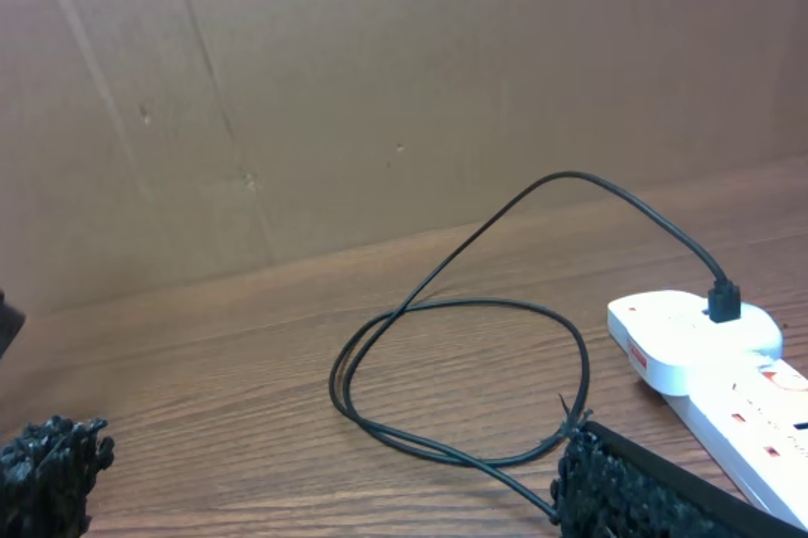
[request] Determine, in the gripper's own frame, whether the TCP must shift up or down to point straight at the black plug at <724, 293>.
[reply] down
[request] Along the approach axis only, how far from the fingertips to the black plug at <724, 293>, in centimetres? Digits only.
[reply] 16.2
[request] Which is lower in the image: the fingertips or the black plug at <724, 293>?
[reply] the fingertips
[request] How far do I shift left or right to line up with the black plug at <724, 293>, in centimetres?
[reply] right 21.2
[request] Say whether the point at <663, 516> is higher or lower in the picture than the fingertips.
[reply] lower
